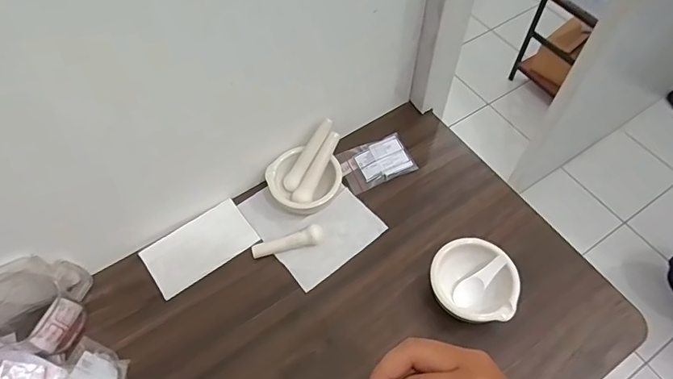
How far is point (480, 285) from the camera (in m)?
0.509
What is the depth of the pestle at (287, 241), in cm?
59.5
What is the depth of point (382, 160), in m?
0.656
